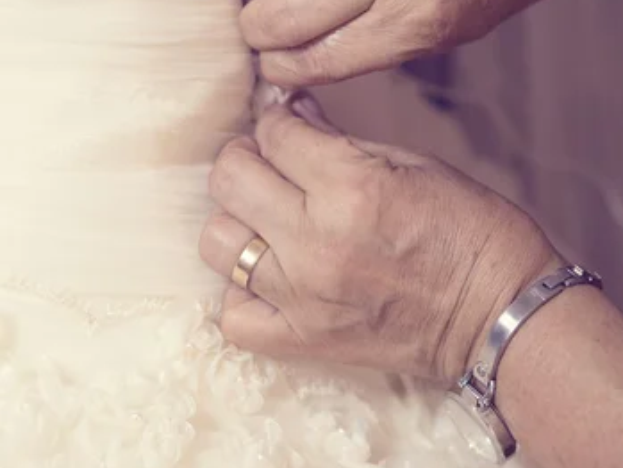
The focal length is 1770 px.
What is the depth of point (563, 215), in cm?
80.3
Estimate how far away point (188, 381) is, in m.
0.591
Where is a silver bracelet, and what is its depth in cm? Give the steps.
Pixel: (495, 349)
Endpoints: (475, 420), (568, 265)
Apparent size = √((568 − 475)² + (420 − 265)²) = 181 px
Physical size ≈ 6.2 cm
Distance = focal length × physical size ÷ apparent size = 1770 × 6.2 ÷ 181 = 60.6 cm
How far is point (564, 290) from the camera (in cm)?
60.7
